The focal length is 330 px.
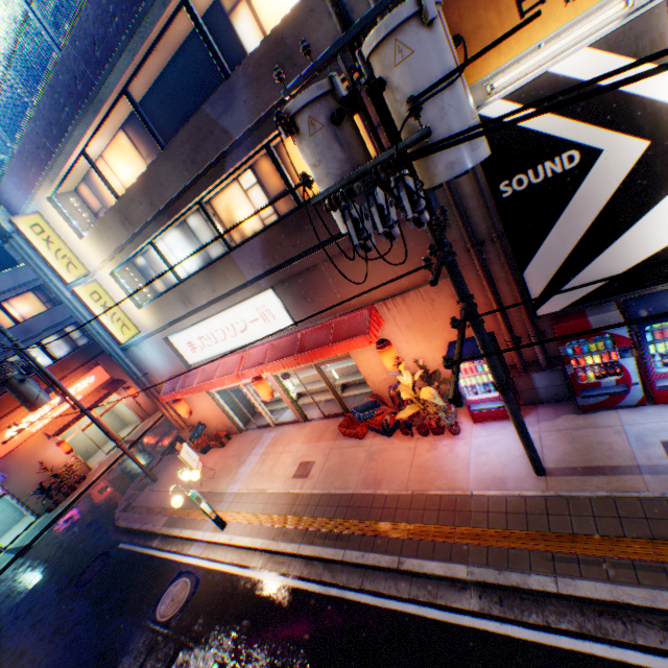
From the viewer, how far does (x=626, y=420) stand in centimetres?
681

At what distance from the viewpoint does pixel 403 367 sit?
8.55 meters

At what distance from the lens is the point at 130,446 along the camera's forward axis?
22.1 meters

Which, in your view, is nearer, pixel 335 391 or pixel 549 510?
pixel 549 510

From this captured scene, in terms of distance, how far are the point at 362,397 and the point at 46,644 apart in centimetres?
1259

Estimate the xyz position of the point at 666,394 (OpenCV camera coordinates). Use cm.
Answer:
(651, 118, 654)

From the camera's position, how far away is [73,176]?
1110 cm

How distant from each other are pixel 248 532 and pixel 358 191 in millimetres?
10042

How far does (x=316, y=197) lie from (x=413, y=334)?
601 centimetres

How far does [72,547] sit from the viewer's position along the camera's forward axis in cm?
1481

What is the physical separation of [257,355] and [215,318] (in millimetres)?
2191

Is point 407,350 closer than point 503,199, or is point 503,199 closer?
point 503,199

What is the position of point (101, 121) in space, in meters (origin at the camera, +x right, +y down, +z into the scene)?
(-6.36, -5.81, 9.14)

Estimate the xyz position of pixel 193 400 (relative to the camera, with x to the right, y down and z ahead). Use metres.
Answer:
(-6.36, 3.00, 15.13)

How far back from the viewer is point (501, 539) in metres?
6.15

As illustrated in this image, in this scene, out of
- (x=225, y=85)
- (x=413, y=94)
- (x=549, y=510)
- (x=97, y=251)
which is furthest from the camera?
(x=97, y=251)

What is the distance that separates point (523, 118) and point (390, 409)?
323 inches

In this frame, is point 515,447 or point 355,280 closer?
point 515,447

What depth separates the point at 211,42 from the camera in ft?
23.3

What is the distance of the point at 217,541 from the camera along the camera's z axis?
1005 centimetres

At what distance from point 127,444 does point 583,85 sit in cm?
2709

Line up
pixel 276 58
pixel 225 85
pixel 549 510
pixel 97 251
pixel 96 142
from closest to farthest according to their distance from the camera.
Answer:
pixel 549 510 → pixel 276 58 → pixel 225 85 → pixel 96 142 → pixel 97 251

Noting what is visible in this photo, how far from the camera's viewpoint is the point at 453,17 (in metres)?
5.29
